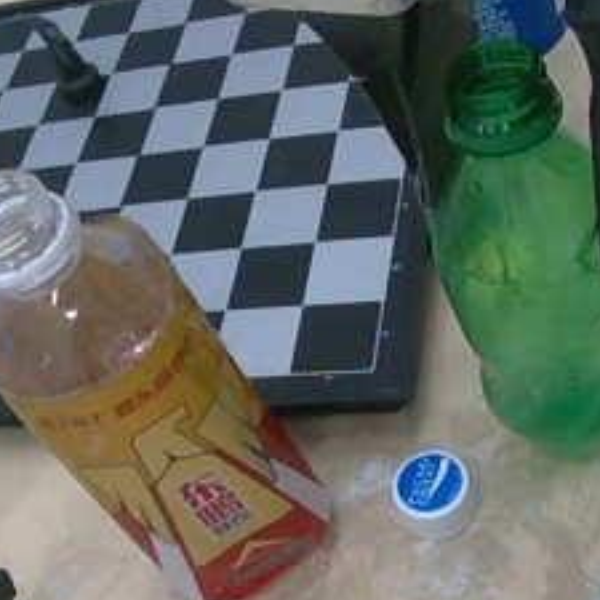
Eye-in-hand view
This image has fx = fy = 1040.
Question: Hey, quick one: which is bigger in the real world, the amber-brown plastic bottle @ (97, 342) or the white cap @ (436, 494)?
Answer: The amber-brown plastic bottle

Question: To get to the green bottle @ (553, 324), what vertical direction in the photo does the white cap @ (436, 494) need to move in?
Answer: Up

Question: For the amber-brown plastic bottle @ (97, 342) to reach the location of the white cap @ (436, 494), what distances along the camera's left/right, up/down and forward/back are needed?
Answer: 98 millimetres to the right, 48 millimetres down, 100 millimetres forward

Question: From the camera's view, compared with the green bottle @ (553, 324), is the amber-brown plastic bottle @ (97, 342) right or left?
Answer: Left

